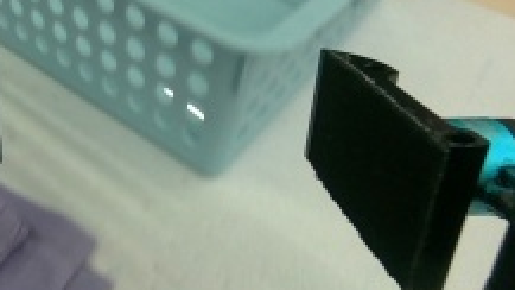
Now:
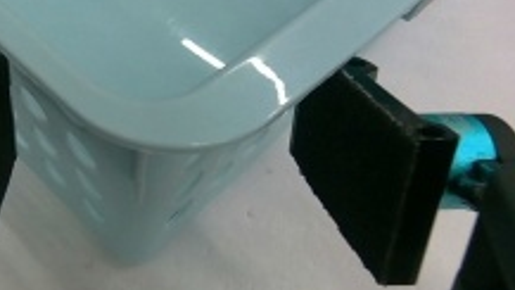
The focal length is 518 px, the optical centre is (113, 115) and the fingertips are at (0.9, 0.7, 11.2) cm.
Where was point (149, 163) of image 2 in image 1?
[248, 69]
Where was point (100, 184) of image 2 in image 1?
[207, 103]
